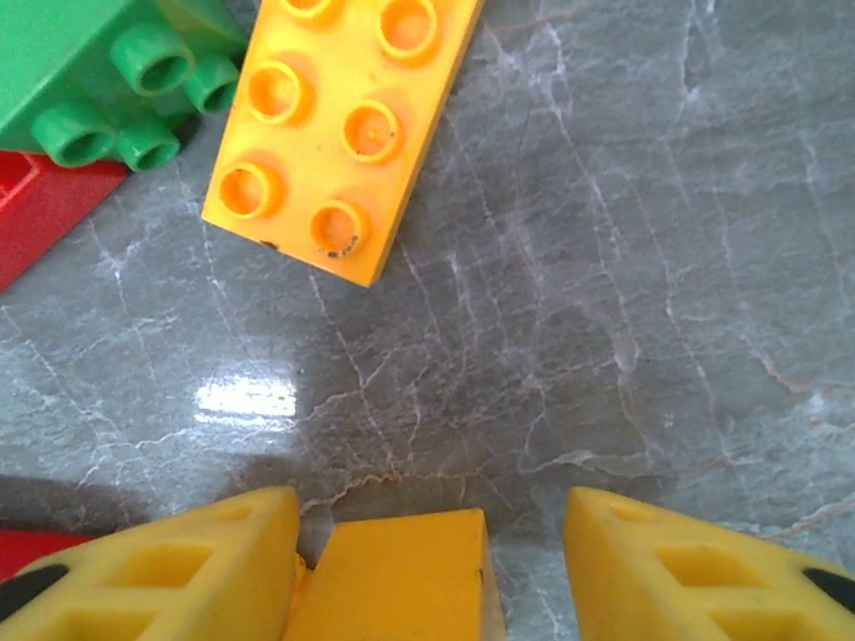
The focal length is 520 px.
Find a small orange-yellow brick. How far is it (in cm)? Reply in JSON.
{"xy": [394, 581], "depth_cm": 9.2}
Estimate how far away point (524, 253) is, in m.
0.09
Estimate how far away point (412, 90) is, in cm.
8.1
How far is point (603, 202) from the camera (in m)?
0.09
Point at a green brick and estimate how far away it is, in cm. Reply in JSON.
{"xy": [108, 68], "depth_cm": 6.9}
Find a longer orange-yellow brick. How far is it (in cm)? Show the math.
Pixel: (341, 127)
Edge pixels: (241, 74), (429, 146)
Span in the image = √((429 - 241)² + (146 - 74)²) = 201 px
Real span ≈ 3.2 cm
Depth = focal length · real span / span in the image = 520 · 3.2 / 201 = 8.3 cm
